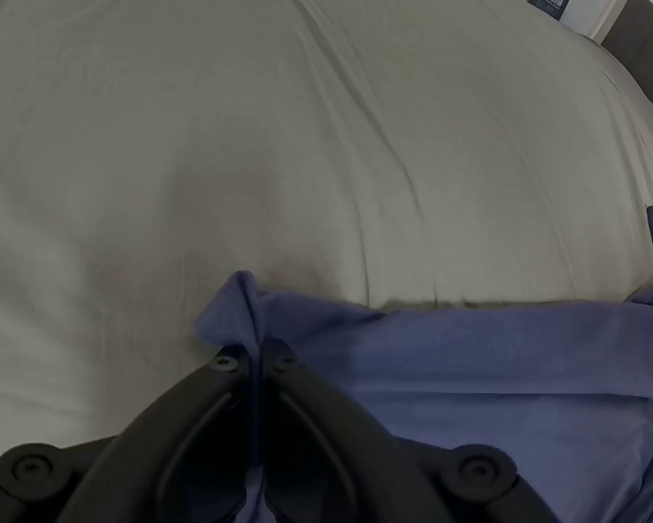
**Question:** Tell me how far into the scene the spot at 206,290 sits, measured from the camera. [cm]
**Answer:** ~11.7 cm

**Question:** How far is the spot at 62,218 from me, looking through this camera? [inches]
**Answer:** ~4.1 in

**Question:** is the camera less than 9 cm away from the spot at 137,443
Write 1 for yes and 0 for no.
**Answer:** 1

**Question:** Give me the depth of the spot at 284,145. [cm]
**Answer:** ~14.9 cm

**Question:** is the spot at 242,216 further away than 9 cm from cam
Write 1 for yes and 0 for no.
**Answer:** 1

